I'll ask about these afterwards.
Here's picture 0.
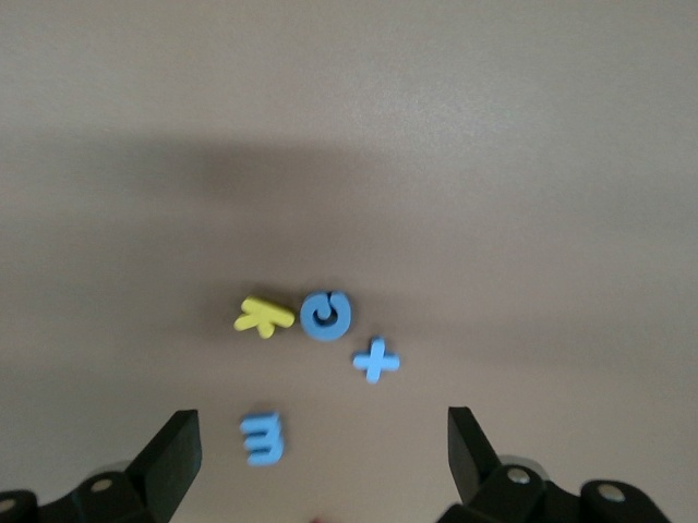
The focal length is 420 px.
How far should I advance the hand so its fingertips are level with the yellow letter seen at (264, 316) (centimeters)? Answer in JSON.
{"estimate_cm": 10.2}
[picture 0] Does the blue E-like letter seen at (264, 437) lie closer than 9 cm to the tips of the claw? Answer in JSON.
{"estimate": false}
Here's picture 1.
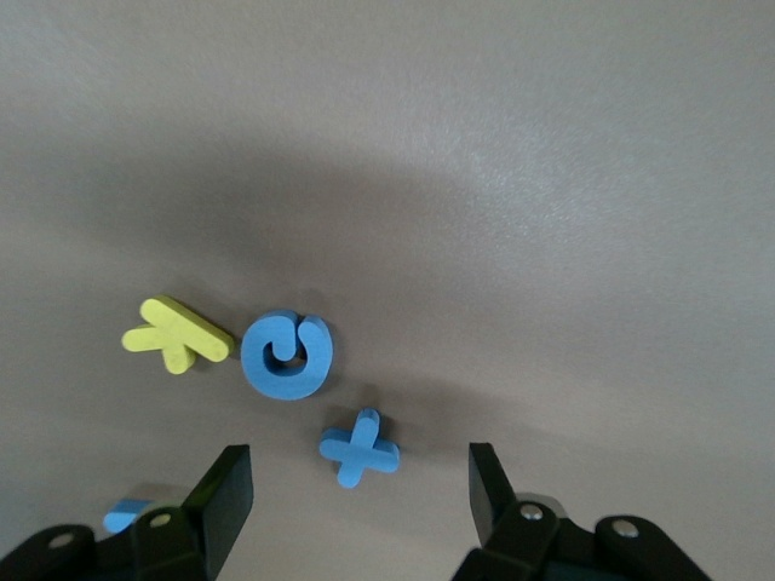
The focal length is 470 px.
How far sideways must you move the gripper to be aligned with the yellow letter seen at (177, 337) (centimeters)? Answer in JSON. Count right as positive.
{"right_cm": -6.3}
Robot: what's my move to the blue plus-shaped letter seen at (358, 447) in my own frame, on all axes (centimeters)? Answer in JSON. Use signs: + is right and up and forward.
{"right_cm": 0.0, "up_cm": 0.2, "forward_cm": 0.8}
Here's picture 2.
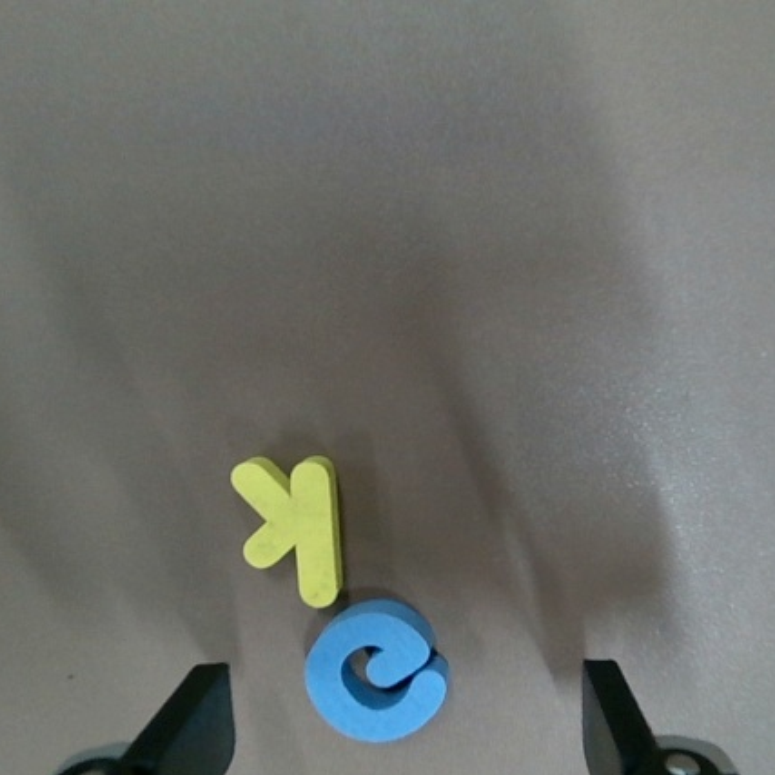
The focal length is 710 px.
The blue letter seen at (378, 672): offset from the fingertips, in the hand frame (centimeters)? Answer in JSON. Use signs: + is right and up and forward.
{"right_cm": -0.6, "up_cm": 0.7, "forward_cm": -0.3}
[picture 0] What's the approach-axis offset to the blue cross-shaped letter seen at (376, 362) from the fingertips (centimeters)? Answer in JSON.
{"estimate_cm": 10.8}
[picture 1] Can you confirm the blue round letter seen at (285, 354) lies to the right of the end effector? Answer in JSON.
{"estimate": false}
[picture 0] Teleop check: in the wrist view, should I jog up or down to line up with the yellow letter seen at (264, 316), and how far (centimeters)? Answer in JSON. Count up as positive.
{"up_cm": 1.5}
